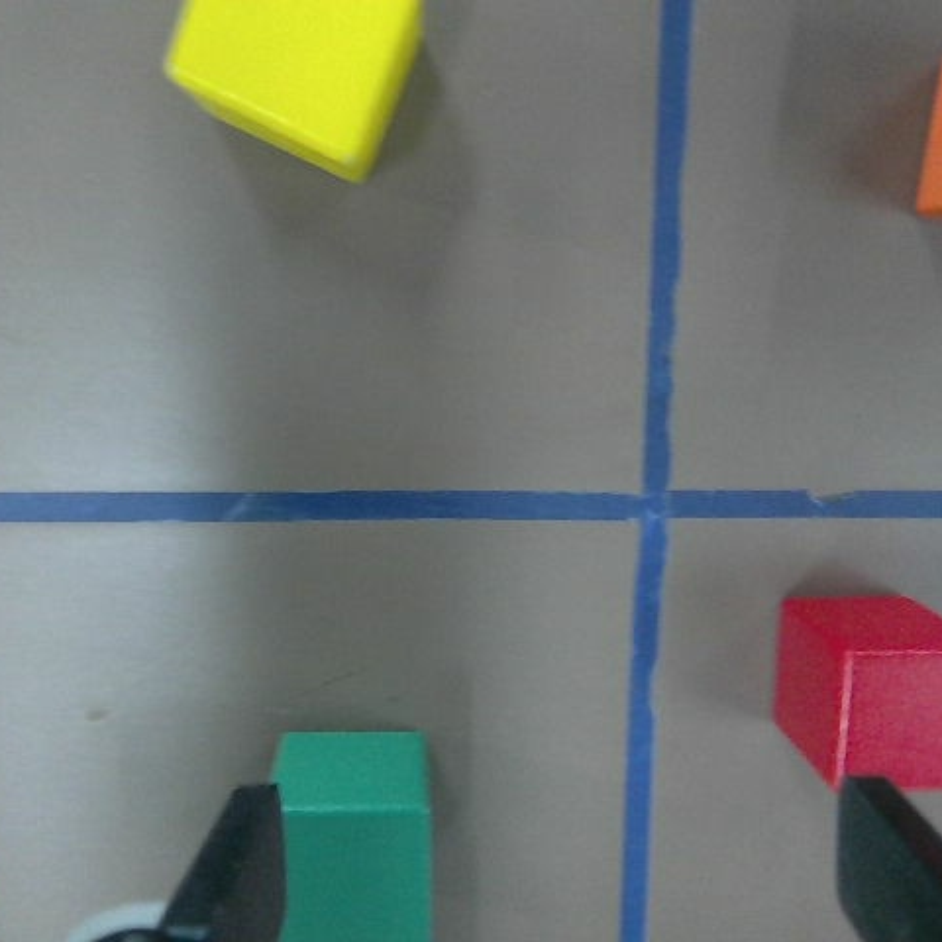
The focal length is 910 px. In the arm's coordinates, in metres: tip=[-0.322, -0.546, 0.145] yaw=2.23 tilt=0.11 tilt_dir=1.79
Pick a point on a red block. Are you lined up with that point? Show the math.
Red block: at (884, 685)
Spot straight below the gripper: (478, 574)
Gap right in the picture ≈ 0.121 m
Gap up in the picture ≈ -0.028 m
Picture right, in the arm's axes = (cos(yaw), sin(yaw)) = (cos(2.23), sin(2.23)) = (-0.612, 0.790)
Picture up, in the arm's axes = (-sin(yaw), cos(yaw)) = (-0.790, -0.612)
Move = gap right × picture right + gap up × picture up = 0.121 × (-0.612, 0.790) + (-0.028) × (-0.790, -0.612) = (-0.052, 0.113) m
Goal = tip + move = (-0.322, -0.546) + (-0.052, 0.113) = (-0.374, -0.433) m
Length of the move = √((-0.052)² + 0.113²) = 0.124 m
Lined up (within 0.02 m)? 0.124 ≥ 0.02, so no
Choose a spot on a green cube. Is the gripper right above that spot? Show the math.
Green cube: at (352, 785)
Spot straight below the gripper: (478, 574)
Gap right in the picture ≈ -0.043 m
Gap up in the picture ≈ -0.056 m
Picture right, in the arm's axes = (cos(yaw), sin(yaw)) = (cos(2.23), sin(2.23)) = (-0.612, 0.790)
Picture up, in the arm's axes = (-sin(yaw), cos(yaw)) = (-0.790, -0.612)
Move = gap right × picture right + gap up × picture up = -0.043 × (-0.612, 0.790) + (-0.056) × (-0.790, -0.612) = (0.071, 0.000) m
Goal = tip + move = (-0.322, -0.546) + (0.071, 0.000) = (-0.251, -0.546) m
Length of the move = √(0.071² + 0.000²) = 0.071 m
Lined up (within 0.02 m)? 0.071 ≥ 0.02, so no
